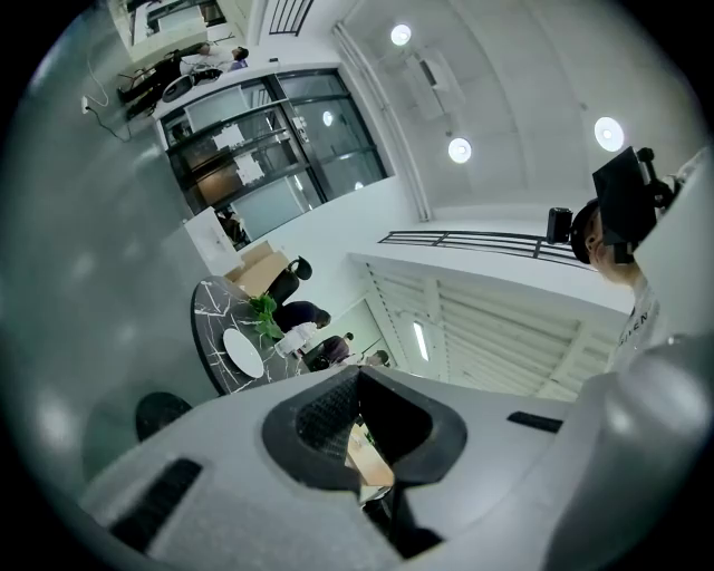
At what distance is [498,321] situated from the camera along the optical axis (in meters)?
1.766

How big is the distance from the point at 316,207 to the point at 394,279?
6.989 ft

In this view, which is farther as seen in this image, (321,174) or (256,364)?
(321,174)

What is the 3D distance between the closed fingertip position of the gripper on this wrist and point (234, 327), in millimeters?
520

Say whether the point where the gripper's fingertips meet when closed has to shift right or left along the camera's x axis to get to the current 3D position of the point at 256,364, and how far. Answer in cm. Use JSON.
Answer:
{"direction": "left", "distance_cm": 28.8}

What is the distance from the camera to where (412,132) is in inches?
132.55

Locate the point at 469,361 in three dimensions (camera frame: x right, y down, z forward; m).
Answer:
(2.064, 1.435, 2.626)

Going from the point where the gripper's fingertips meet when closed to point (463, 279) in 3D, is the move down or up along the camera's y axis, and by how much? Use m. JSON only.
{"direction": "up", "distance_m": 0.112}

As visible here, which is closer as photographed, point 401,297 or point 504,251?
point 504,251

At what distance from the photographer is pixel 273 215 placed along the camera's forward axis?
3078mm

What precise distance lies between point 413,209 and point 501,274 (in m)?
3.619

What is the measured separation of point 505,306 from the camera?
5.215 feet

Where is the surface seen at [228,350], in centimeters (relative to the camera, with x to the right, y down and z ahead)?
(-29.8, 15.3, 31.7)

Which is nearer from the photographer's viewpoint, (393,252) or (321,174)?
(393,252)

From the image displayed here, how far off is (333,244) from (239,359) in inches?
130.22

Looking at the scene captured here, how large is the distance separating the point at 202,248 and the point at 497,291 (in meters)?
3.870

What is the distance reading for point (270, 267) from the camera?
2.782m

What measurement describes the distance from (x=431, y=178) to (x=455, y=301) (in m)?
3.443

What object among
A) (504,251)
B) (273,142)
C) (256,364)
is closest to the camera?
(256,364)

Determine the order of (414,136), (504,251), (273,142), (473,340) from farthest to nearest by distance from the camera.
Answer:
(414,136), (273,142), (473,340), (504,251)

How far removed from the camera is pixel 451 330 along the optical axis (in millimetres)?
2672

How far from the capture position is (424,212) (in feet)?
13.653

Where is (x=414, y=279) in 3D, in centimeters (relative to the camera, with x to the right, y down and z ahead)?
(98.6, -9.1, 283.2)

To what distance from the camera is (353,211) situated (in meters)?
3.539

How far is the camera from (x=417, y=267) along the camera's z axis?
217.8cm

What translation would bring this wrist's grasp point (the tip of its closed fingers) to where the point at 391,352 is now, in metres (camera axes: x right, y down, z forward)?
(1.107, 2.235, 5.222)

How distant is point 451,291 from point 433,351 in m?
1.759
